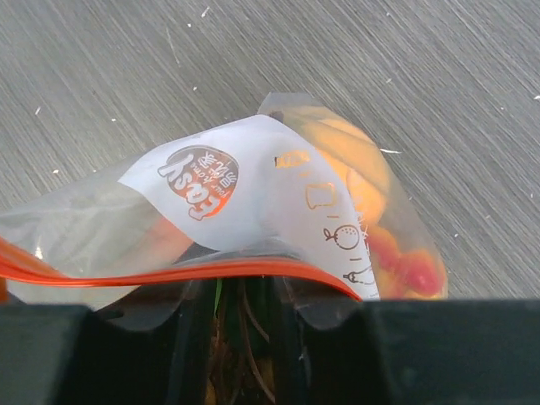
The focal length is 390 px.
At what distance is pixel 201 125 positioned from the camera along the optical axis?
31.6 cm

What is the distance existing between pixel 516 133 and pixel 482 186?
4.9 centimetres

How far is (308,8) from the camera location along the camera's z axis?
320mm

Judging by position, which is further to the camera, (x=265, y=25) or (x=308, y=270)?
(x=265, y=25)

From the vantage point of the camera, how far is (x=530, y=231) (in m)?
0.302

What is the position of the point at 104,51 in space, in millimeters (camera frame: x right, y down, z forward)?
(-141, -129, 324)

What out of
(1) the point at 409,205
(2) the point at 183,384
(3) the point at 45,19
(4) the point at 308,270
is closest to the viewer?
(2) the point at 183,384

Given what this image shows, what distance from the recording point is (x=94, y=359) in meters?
0.042

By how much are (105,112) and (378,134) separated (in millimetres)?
224

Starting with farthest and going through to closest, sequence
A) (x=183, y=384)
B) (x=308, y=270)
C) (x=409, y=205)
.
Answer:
1. (x=409, y=205)
2. (x=308, y=270)
3. (x=183, y=384)

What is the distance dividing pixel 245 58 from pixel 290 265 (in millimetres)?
254

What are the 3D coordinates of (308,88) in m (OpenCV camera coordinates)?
(0.031, -0.091, 0.315)

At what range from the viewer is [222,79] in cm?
31.8

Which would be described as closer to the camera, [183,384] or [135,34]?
[183,384]

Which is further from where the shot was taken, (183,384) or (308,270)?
(308,270)

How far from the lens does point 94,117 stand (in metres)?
0.320

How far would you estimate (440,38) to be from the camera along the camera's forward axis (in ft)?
1.033

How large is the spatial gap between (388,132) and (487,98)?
0.080 metres

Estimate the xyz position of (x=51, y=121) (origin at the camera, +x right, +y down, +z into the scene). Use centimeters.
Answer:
(-18.6, -6.9, 32.1)

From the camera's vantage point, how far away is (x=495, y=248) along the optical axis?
302mm

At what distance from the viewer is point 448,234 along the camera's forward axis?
30.4 centimetres

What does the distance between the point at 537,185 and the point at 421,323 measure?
1.080 ft

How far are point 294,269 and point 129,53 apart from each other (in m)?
0.291
